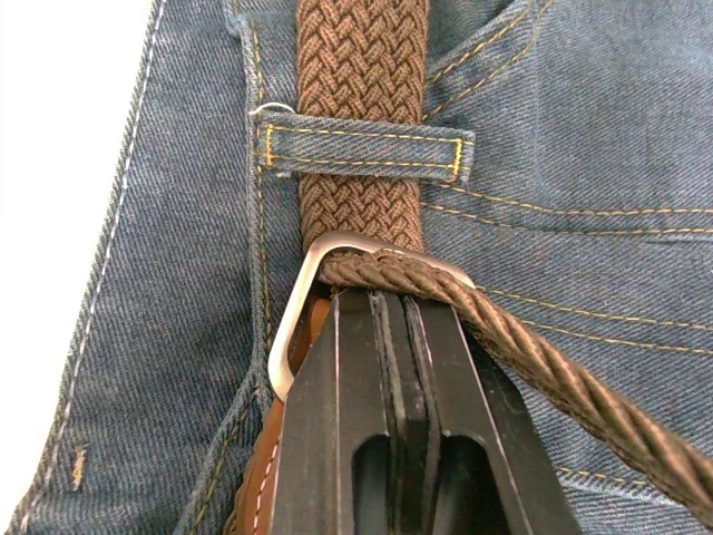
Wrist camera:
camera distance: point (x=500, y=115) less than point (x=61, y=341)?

nope

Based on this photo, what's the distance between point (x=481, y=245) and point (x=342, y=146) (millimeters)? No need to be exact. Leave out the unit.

45

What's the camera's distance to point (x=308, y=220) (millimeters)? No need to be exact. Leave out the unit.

109

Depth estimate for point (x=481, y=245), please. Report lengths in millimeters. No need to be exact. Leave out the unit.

118

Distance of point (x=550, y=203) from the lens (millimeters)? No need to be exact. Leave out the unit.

121

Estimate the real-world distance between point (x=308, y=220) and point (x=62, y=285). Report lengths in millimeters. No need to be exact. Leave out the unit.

58

